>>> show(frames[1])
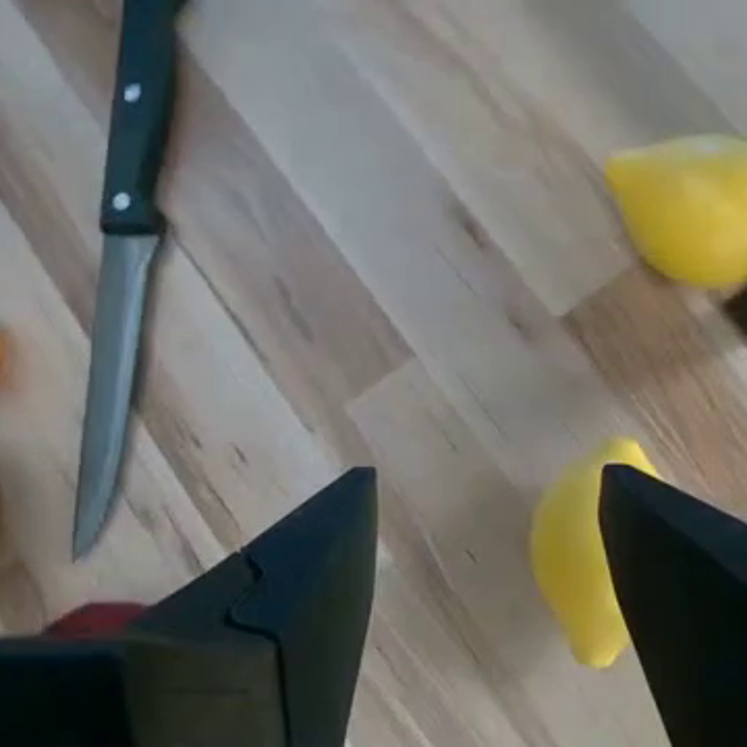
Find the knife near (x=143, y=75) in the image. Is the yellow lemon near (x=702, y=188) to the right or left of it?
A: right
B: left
A
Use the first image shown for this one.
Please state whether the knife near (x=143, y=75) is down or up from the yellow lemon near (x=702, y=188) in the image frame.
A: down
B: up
B
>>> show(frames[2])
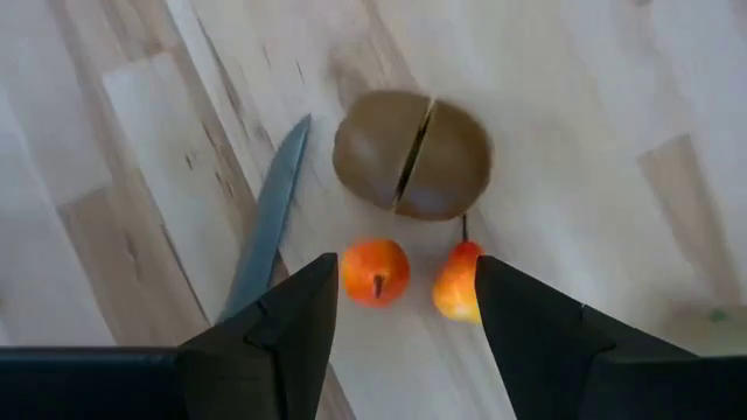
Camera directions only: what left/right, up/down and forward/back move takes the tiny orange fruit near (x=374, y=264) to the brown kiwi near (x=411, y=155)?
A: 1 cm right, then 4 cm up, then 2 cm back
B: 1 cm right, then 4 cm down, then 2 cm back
A
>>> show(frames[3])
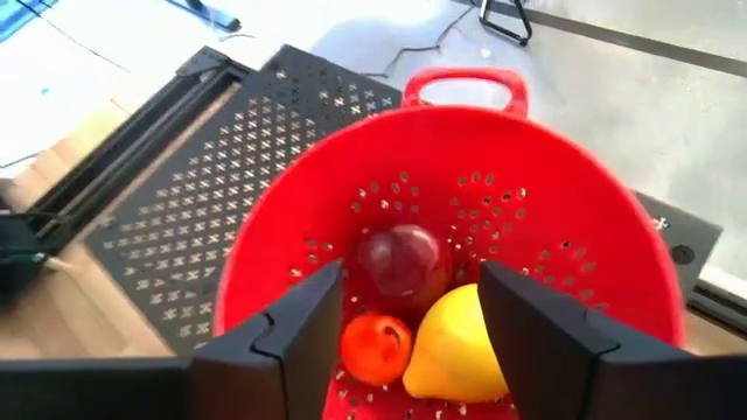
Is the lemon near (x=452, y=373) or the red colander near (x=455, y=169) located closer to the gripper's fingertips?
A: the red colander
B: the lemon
B
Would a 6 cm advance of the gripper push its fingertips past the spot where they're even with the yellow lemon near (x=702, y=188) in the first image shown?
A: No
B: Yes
A
